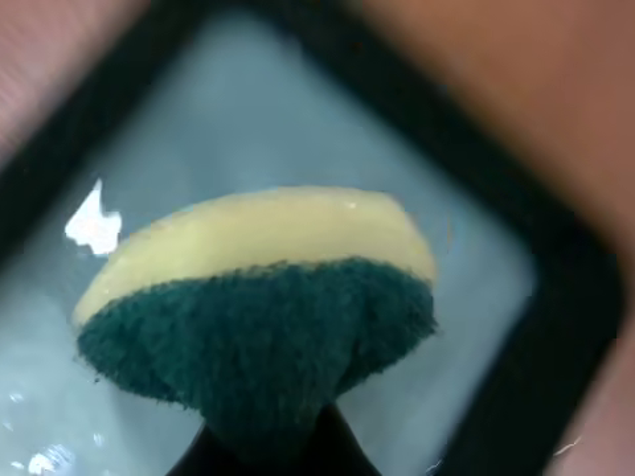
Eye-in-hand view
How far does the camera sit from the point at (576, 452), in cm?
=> 20.0 centimeters.
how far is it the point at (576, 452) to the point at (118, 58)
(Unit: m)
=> 0.250 meters.
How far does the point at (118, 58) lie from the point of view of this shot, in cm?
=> 14.6 centimeters.
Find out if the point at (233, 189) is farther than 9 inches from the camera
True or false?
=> False.
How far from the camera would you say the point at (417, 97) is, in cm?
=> 16.4 centimeters.
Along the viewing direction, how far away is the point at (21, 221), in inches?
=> 5.2 inches.
